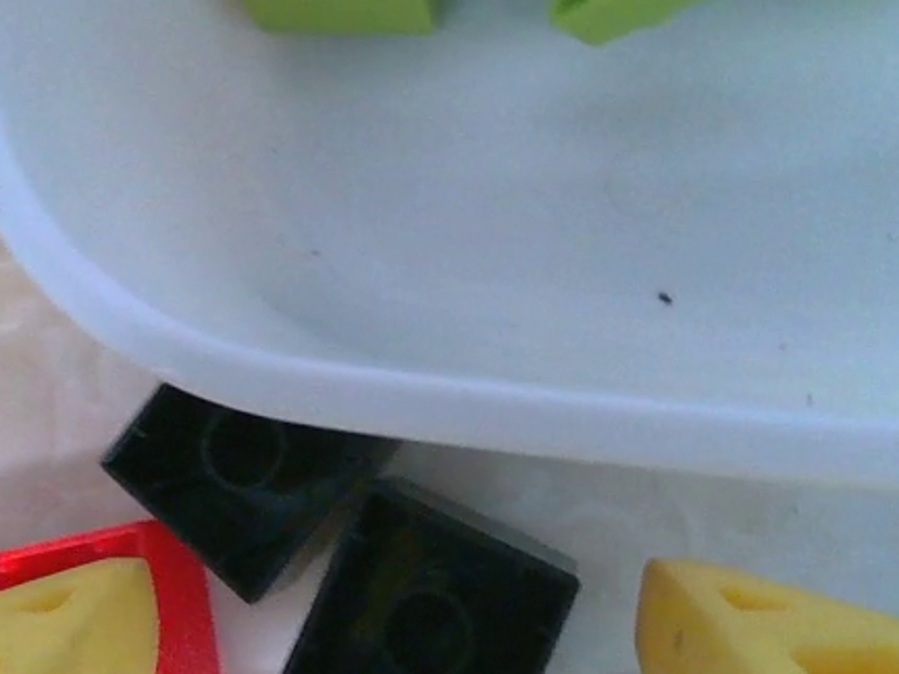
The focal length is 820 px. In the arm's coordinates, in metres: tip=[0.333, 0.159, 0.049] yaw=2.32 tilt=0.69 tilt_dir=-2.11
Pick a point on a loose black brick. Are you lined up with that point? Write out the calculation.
Loose black brick: at (425, 606)
Going straight down, the gripper lands at: (425, 581)
Offset right in the image ~ 0.000 m
Offset up in the image ~ -0.004 m
Image right, in the arm's axes = (cos(yaw), sin(yaw)) = (cos(2.32), sin(2.32)) = (-0.681, 0.732)
Image up, in the arm's axes = (-sin(yaw), cos(yaw)) = (-0.732, -0.681)
Move = offset right * image right + offset up * image up = 0.000 * (-0.681, 0.732) + (-0.004) * (-0.732, -0.681) = (0.003, 0.003) m
Target = tip + move = (0.333, 0.159) + (0.003, 0.003) = (0.336, 0.162) m
Distance to move = sqrt(0.003**2 + 0.003**2) = 0.004 m
Lined up (within 0.02 m)? 0.004 < 0.02, so yes
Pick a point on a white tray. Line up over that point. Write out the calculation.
White tray: at (354, 200)
Going straight down, the gripper lands at: (425, 581)
Offset right in the image ~ -0.016 m
Offset up in the image ~ 0.060 m
Image right, in the arm's axes = (cos(yaw), sin(yaw)) = (cos(2.32), sin(2.32)) = (-0.681, 0.732)
Image up, in the arm's axes = (-sin(yaw), cos(yaw)) = (-0.732, -0.681)
Move = offset right * image right + offset up * image up = -0.016 * (-0.681, 0.732) + 0.060 * (-0.732, -0.681) = (-0.033, -0.053) m
Target = tip + move = (0.333, 0.159) + (-0.033, -0.053) = (0.300, 0.106) m
Distance to move = sqrt((-0.033)**2 + (-0.053)**2) = 0.062 m
Lined up before moving (within 0.02 m)? 0.062 >= 0.02, so no
